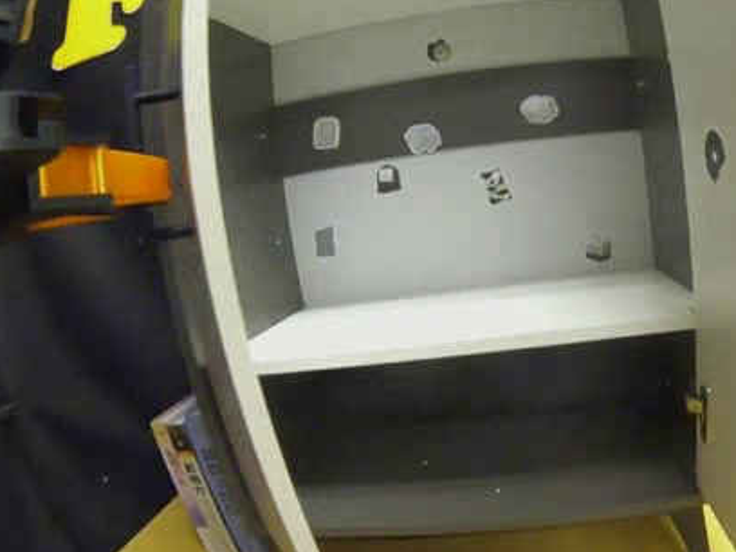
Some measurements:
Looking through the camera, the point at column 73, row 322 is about 95 cm away.
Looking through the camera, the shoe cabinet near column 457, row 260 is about 73 cm away.
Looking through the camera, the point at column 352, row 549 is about 64 cm away.
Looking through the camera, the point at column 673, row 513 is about 49 cm away.
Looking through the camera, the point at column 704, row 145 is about 36 cm away.
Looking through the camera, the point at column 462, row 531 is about 51 cm away.
